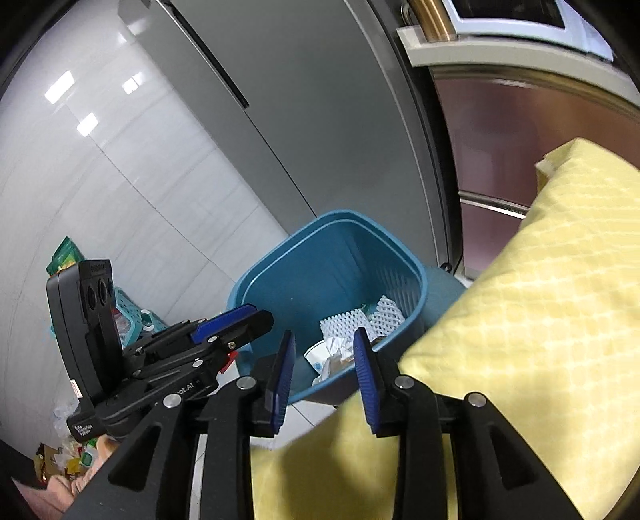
I want to know how far the yellow quilted cloth at x=520, y=320 is from the spot at pixel x=287, y=213. Round it. -> 115cm
From this vantage point, how far off is the teal basket at x=131, y=316? Round it. -> 81cm
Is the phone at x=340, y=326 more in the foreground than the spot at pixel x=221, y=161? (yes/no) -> not in the image
